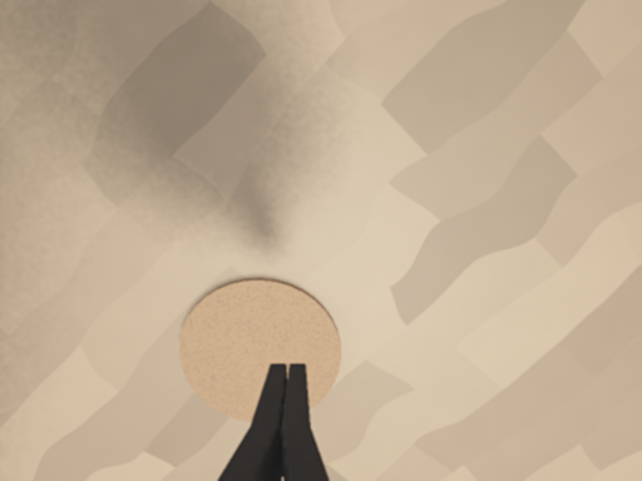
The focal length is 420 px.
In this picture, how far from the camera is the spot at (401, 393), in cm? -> 24.7
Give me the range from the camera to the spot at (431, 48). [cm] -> 19.4
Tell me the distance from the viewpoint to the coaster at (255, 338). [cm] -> 23.2
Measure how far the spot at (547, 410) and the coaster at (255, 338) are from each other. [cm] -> 17.9
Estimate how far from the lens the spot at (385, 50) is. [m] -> 0.195
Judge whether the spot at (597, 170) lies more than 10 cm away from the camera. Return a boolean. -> true
